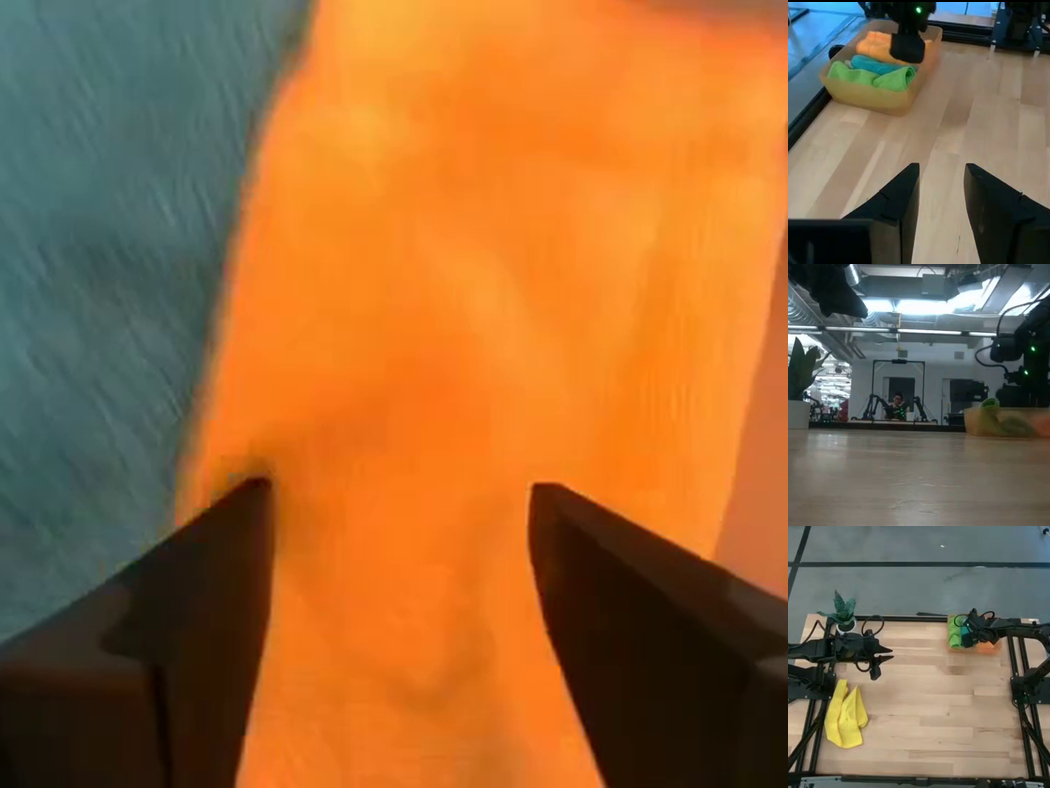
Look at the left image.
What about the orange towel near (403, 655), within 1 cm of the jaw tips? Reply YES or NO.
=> NO
